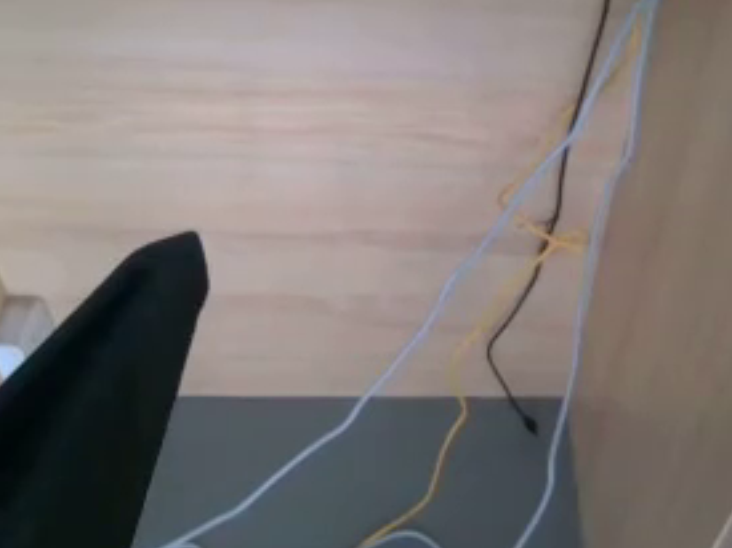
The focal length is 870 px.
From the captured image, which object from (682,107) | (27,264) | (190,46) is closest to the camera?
(682,107)

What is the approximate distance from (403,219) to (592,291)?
0.796 feet

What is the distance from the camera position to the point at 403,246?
41.56 inches

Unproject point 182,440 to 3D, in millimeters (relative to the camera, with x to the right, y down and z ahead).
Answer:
(-242, 226, 1247)

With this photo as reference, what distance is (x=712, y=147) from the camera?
0.659m

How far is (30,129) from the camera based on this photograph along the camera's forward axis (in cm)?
98.2

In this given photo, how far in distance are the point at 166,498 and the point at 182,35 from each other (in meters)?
0.600

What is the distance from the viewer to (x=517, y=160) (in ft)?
3.140

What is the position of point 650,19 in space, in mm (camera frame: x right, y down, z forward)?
(258, -230, 794)

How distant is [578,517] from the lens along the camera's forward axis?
1.111 meters

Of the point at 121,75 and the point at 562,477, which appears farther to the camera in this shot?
the point at 562,477

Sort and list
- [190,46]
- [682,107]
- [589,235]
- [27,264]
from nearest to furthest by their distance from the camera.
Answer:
[682,107]
[190,46]
[589,235]
[27,264]

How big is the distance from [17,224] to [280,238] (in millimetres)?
295

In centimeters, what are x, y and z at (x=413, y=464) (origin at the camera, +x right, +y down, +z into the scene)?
(6.6, 25.2, 117.7)

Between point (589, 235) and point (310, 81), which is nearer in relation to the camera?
point (310, 81)

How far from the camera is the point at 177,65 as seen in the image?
35.94 inches

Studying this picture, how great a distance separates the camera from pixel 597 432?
3.376 feet

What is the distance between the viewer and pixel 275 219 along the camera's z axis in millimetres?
1044

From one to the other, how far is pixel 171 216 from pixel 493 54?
41.8cm

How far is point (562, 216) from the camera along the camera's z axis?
0.991m

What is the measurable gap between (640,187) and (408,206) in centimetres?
27.2

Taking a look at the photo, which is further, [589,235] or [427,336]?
[427,336]

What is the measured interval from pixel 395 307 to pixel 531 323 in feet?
0.566
